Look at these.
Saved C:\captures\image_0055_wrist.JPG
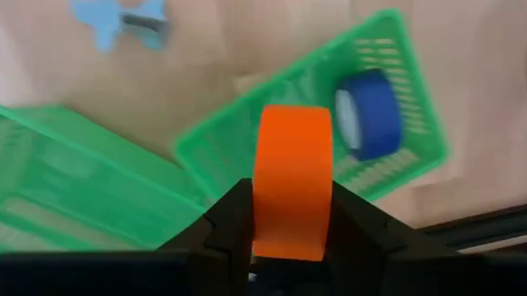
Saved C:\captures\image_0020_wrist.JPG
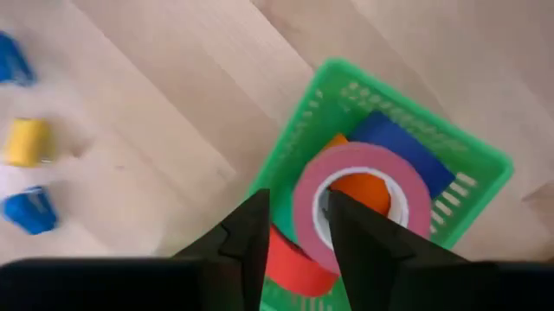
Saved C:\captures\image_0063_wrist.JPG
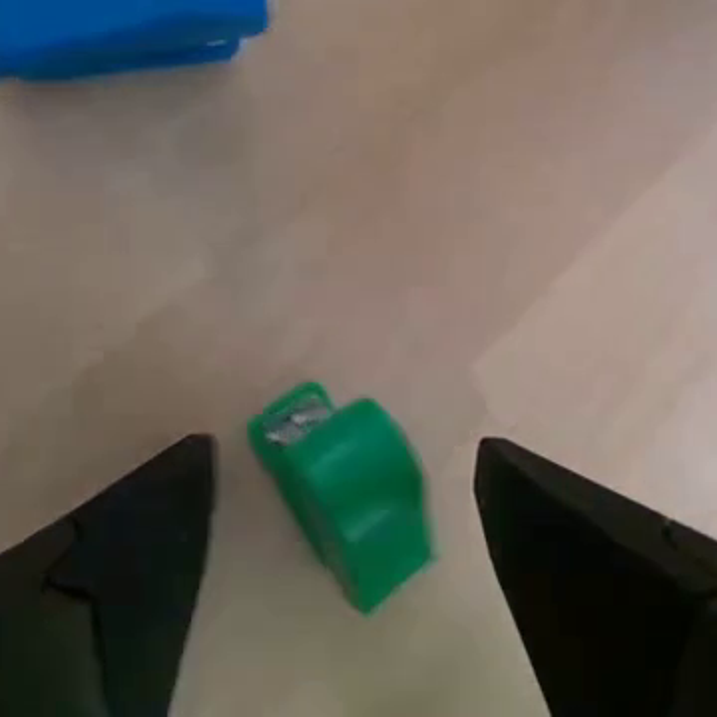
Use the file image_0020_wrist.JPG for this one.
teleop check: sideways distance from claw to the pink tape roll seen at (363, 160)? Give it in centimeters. 2.9 centimetres to the right, roughly.
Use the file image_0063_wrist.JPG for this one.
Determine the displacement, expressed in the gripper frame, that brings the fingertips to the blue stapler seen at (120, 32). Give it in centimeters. The fingertips need to go 3.2 centimetres to the left, 6.6 centimetres up and 0.7 centimetres back.
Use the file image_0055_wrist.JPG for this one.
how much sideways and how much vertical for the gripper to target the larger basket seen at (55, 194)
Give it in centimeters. Move 18.1 centimetres to the left and 6.7 centimetres down.
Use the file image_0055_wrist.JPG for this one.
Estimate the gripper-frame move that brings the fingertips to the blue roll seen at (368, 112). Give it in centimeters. Move 5.6 centimetres to the right, 1.0 centimetres up and 8.3 centimetres forward.
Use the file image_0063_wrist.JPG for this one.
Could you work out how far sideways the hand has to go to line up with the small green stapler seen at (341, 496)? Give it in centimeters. 0.3 centimetres to the left to line up with the small green stapler seen at (341, 496).
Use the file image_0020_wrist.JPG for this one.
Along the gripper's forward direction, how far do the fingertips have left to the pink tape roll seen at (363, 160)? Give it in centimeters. 2.2 centimetres forward.
